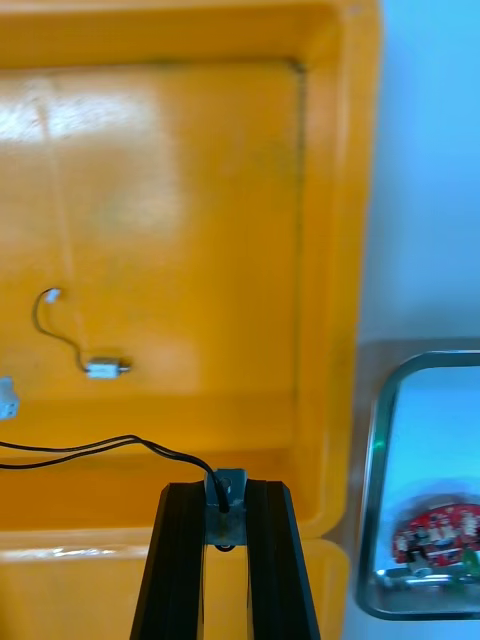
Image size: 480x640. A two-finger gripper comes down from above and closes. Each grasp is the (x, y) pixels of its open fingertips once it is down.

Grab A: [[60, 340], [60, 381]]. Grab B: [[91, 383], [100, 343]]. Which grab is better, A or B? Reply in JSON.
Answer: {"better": "B", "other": "misses"}

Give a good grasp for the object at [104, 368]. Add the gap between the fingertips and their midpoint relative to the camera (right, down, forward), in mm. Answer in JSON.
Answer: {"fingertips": [[106, 345], [106, 385]], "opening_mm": 33, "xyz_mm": [-89, 40, 282]}

